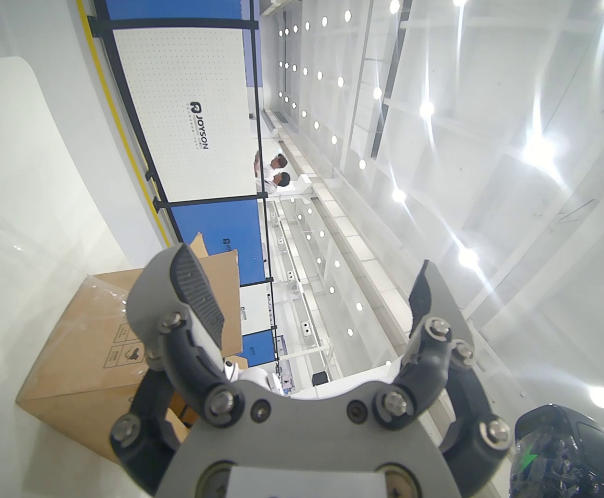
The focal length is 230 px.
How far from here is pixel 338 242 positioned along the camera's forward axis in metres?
6.124

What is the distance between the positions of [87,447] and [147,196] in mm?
2421

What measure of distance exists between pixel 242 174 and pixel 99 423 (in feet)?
8.109

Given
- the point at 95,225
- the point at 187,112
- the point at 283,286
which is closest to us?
the point at 95,225

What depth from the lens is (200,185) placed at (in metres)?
2.447

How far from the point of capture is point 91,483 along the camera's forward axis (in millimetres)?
323

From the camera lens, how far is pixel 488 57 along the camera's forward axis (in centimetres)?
234.3

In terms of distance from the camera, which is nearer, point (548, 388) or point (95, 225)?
point (95, 225)

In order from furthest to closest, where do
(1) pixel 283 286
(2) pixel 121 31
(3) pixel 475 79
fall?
1. (1) pixel 283 286
2. (3) pixel 475 79
3. (2) pixel 121 31

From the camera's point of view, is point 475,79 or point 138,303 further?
point 475,79

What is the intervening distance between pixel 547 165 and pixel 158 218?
4061mm

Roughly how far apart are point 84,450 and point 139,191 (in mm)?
2303

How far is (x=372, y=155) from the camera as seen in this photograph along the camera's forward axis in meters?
4.729

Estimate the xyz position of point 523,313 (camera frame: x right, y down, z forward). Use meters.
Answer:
(2.489, 0.732, 2.367)

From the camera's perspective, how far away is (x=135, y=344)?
286 millimetres

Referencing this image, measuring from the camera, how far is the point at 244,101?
6.755ft

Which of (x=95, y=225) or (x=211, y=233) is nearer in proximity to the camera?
(x=95, y=225)

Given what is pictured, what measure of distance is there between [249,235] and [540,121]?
3.429 m

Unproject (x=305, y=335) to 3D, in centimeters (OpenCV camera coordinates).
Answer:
(8.9, 230.7, 605.2)

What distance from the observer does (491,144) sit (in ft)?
8.204

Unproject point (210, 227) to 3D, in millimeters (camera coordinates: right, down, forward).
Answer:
(-1108, -262, 2803)

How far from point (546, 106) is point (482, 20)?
134.2 centimetres

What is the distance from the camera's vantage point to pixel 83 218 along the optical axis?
0.436m
